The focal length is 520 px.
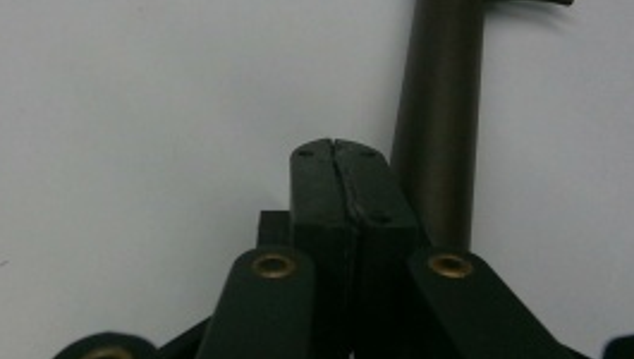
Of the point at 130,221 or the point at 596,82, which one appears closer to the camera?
the point at 130,221

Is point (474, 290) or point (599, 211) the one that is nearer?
point (474, 290)

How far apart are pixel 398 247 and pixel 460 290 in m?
0.01

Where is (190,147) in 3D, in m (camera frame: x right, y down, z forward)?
(-0.031, -0.008, 0.125)

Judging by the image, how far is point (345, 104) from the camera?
135mm

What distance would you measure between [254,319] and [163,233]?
61 mm

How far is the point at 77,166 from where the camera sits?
0.393 ft

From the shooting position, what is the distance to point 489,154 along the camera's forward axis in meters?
0.13

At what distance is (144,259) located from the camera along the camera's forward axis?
11.3 centimetres

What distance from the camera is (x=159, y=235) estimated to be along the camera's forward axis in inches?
4.54

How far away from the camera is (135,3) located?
141 mm

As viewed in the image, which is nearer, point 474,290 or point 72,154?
point 474,290

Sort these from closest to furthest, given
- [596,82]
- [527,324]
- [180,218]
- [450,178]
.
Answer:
[527,324]
[450,178]
[180,218]
[596,82]

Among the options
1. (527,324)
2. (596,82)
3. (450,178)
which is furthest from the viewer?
(596,82)

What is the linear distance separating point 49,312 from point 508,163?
0.11m

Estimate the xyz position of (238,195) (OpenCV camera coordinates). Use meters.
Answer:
(-0.019, 0.004, 0.121)

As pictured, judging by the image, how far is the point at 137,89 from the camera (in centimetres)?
13.0

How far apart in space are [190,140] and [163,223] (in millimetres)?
22

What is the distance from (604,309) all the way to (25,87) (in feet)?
0.48

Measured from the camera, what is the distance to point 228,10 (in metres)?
0.14

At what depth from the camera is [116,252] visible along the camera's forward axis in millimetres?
113

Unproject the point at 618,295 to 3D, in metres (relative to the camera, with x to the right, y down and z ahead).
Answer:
(0.068, 0.026, 0.123)

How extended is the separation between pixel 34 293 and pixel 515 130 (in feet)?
0.40
